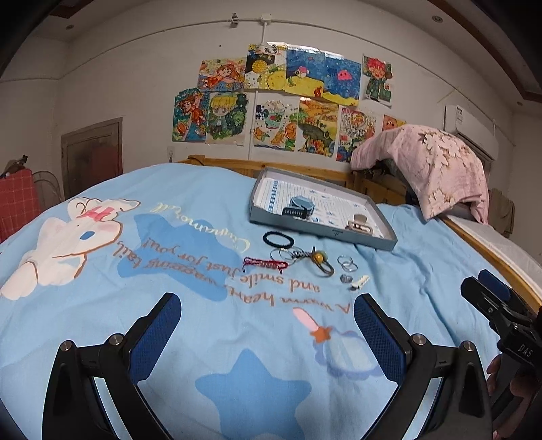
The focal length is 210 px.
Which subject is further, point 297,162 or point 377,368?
point 297,162

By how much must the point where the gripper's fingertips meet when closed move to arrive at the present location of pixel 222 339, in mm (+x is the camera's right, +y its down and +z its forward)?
(-44, 65, 49)

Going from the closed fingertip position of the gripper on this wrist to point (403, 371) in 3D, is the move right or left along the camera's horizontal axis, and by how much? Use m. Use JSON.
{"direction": "right", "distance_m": 0.050}

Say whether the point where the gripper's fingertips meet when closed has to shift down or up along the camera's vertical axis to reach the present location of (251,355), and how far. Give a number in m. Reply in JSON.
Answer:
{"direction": "down", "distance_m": 0.073}

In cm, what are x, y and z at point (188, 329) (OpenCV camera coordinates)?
(-7.8, 9.1, 17.8)

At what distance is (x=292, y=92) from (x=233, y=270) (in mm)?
1226

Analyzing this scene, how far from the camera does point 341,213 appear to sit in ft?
1.73

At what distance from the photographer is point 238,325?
200 mm

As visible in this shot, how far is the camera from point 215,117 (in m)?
1.14

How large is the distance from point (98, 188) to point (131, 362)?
0.51 meters

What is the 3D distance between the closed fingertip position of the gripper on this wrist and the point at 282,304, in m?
0.12

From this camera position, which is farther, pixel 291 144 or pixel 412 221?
pixel 291 144

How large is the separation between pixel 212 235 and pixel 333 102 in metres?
1.22

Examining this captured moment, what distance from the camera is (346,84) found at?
1.01 m

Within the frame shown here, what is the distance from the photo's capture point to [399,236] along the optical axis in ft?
1.55

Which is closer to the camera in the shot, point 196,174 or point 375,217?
point 196,174

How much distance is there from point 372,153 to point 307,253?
0.85 meters

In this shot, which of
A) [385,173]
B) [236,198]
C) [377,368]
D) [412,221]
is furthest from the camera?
[385,173]

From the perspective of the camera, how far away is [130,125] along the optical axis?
113.0cm

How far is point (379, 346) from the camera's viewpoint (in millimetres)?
74

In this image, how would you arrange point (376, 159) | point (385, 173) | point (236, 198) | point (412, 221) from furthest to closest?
point (385, 173) > point (376, 159) > point (412, 221) > point (236, 198)

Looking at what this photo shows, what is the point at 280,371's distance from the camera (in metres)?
0.15

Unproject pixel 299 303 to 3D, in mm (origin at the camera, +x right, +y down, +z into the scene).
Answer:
(38, 82, 243)

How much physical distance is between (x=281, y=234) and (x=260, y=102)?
1071 millimetres

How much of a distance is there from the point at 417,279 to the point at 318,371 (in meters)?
0.28

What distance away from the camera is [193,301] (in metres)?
0.21

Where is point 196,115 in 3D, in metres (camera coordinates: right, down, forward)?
(-0.465, -0.779, 1.129)
